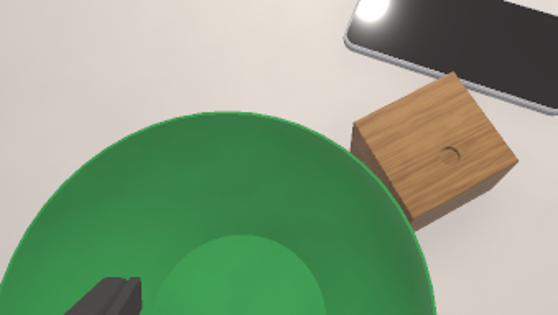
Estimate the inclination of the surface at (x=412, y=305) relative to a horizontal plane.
70°
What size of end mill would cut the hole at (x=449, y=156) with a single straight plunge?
0.01 m
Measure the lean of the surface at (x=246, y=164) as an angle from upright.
32°
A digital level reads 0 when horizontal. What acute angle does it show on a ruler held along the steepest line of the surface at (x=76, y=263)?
60°
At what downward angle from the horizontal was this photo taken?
70°
